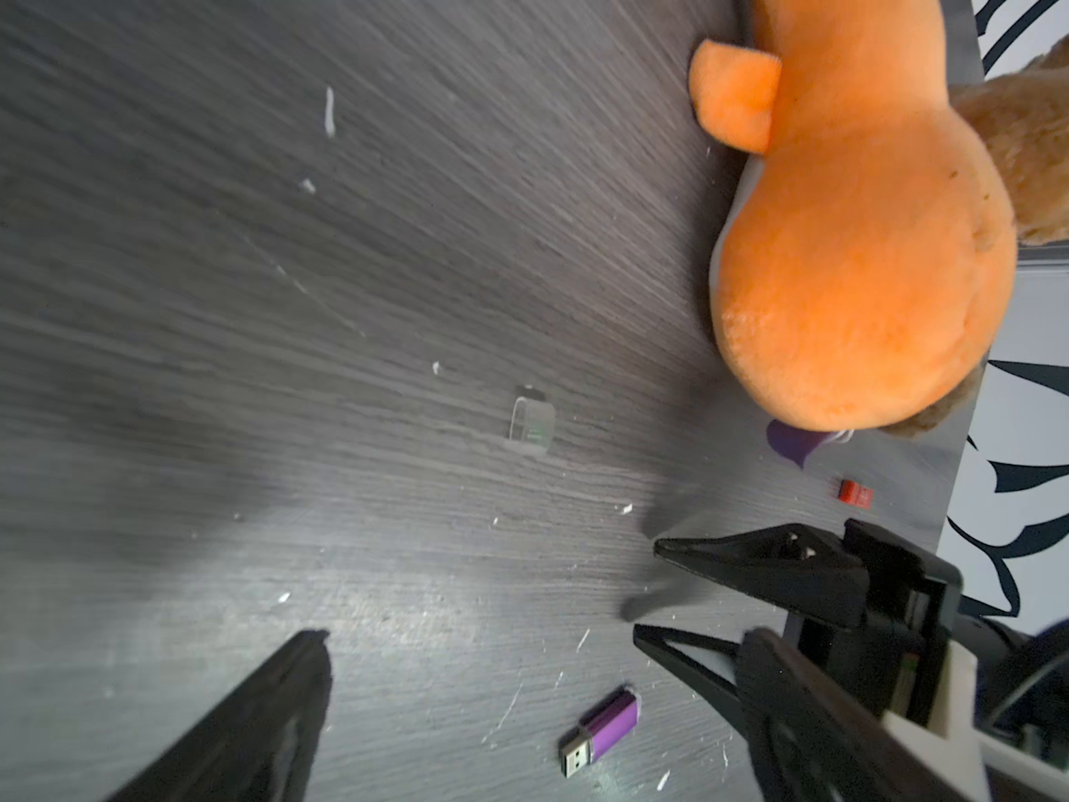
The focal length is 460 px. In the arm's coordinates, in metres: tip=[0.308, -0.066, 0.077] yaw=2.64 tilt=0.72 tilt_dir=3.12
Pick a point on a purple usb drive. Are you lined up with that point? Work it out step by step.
Purple usb drive: pixel (611, 722)
Spot straight below the gripper: (403, 546)
Error right in the image: about 0.094 m
Error up in the image: about -0.108 m
Image right, in the arm's axes = (cos(yaw), sin(yaw)) = (cos(2.64), sin(2.64)) = (-0.877, 0.481)
Image up, in the arm's axes = (-sin(yaw), cos(yaw)) = (-0.481, -0.877)
Move = error right * image right + error up * image up = 0.094 * (-0.877, 0.481) + (-0.108) * (-0.481, -0.877) = (-0.030, 0.140) m
New position = tip + move = (0.308, -0.066) + (-0.030, 0.140) = (0.278, 0.074) m
Distance to move = sqrt((-0.030)^2 + 0.140^2) = 0.143 m
Lined up (within 0.02 m)? 0.143 >= 0.02, so no
